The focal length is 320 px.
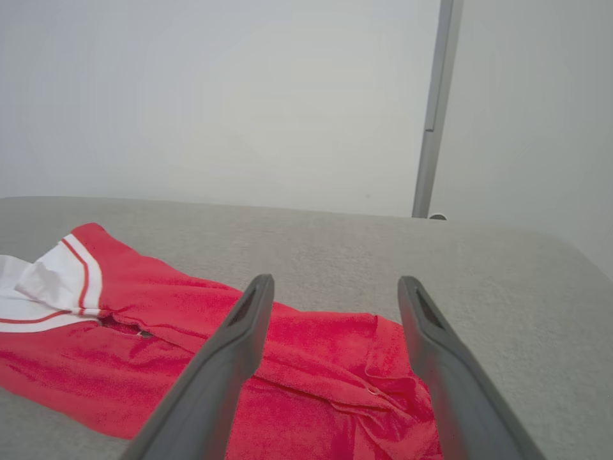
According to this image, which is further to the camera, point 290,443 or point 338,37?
point 338,37

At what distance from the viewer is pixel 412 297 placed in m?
0.092

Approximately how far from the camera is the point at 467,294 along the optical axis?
29.6 centimetres

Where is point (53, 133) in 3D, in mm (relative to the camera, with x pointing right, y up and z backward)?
(-611, 232, -779)

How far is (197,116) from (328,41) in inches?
12.28

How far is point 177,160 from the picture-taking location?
74.0cm

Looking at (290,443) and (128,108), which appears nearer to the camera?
(290,443)

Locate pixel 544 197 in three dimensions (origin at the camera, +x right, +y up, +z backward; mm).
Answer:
(523, 71, -640)

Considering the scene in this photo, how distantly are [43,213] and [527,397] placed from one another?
666mm

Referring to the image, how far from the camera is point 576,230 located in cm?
65.6

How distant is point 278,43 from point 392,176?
0.333m

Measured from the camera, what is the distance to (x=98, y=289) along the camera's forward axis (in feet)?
0.947

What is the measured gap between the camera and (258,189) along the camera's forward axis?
72.9 cm

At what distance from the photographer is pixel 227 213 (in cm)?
46.4

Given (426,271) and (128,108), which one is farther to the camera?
(128,108)

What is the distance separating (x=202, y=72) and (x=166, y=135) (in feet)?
0.552

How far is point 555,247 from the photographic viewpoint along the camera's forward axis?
1.303ft

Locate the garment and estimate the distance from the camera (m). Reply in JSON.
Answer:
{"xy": [179, 344], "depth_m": 0.233}
